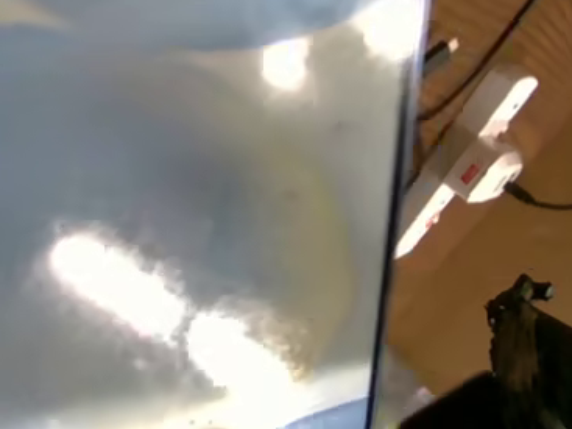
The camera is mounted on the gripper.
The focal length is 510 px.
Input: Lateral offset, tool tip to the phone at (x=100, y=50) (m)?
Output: Left by 0.012 metres
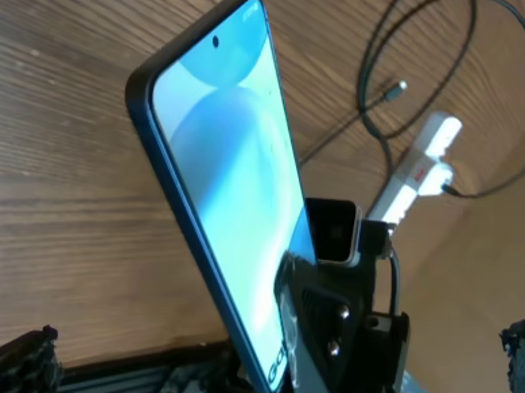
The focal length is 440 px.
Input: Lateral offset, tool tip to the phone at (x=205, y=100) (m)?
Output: Left by 0.018 metres
